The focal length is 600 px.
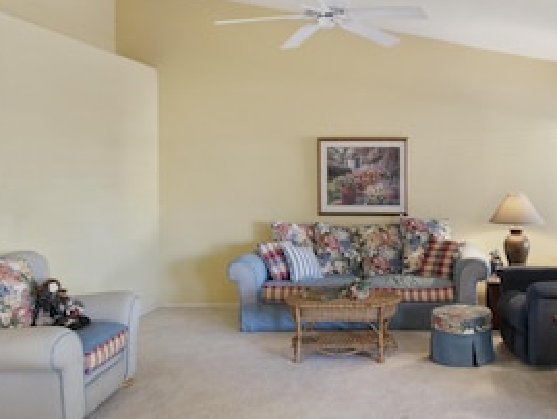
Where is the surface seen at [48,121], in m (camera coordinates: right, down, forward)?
(-1.72, -0.70, 5.24)

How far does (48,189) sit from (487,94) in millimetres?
4227

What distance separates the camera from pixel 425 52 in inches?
246

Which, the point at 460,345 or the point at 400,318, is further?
the point at 400,318

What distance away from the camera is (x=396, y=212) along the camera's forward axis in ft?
20.9

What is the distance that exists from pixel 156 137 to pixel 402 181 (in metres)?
2.67

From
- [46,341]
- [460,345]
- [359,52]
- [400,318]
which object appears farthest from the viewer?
[359,52]

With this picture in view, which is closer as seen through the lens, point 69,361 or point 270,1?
point 69,361

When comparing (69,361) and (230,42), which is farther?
(230,42)

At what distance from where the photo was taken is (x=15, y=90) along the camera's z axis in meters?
4.88

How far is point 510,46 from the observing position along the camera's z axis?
5740 mm

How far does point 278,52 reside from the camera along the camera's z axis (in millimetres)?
6583

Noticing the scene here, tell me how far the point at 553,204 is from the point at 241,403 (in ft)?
13.1

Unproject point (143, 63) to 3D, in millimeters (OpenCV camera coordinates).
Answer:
(-1333, -1549, 6783)

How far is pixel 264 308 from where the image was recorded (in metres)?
5.65

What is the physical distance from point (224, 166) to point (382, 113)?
5.90ft

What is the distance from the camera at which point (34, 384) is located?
138 inches

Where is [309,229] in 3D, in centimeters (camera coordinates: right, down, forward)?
(37, 20, 630)

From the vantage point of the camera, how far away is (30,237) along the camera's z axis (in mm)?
5069

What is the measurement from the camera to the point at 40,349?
3.47 m

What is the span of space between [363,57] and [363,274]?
2343mm

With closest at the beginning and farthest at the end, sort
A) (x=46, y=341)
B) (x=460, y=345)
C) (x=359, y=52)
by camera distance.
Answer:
(x=46, y=341) < (x=460, y=345) < (x=359, y=52)

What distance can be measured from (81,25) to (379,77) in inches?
115
